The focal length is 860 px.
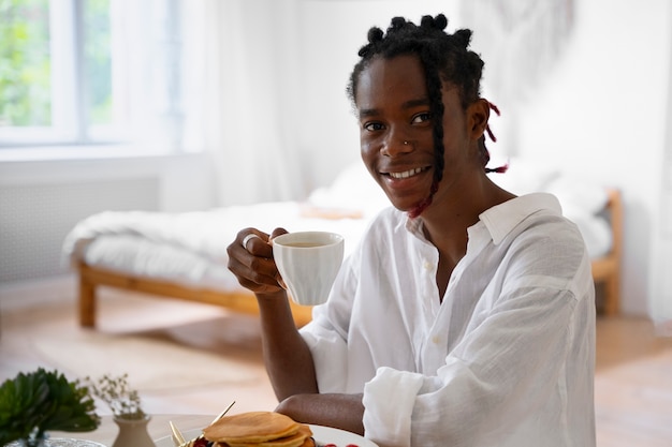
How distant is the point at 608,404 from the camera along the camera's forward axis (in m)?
2.90

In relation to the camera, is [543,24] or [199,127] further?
[199,127]

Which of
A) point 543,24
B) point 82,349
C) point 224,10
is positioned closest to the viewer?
point 82,349

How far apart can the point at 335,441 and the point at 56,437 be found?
1.04 feet

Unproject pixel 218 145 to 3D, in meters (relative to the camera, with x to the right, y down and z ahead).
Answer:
(-0.73, -0.49, 5.30)

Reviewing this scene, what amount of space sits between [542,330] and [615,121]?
3.44m

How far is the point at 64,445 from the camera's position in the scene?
2.97 feet

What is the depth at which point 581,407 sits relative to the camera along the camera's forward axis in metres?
1.14

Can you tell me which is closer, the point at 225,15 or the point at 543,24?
the point at 543,24

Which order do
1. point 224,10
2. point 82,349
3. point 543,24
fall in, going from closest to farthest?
1. point 82,349
2. point 543,24
3. point 224,10

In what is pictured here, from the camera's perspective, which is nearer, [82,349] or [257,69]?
[82,349]

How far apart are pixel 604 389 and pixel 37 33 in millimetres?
3621

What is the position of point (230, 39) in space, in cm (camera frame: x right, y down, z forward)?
(-66, -115, 534)

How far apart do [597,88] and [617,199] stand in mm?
568

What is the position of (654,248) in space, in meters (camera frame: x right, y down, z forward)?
(1.47, 0.11, 3.96)

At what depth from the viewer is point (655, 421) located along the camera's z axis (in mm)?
2742

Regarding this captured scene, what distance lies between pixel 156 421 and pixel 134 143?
438 centimetres

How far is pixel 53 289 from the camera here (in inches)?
184

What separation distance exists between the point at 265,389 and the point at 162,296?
952 mm

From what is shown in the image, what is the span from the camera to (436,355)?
1181 millimetres

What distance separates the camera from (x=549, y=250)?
1.06 m

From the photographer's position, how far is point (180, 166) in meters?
5.21

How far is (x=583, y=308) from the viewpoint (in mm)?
1113
